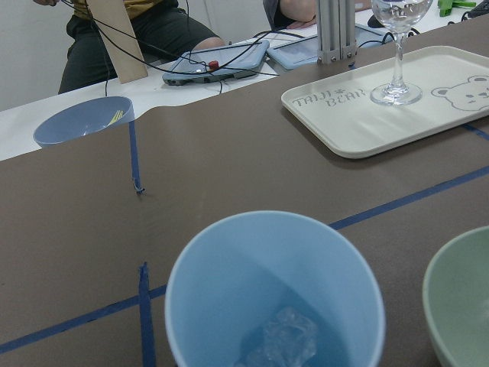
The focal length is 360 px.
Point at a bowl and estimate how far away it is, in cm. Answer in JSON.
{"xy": [87, 118], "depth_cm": 76.9}
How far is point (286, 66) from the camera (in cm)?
91.7
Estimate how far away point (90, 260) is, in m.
0.364
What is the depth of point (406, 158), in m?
0.396
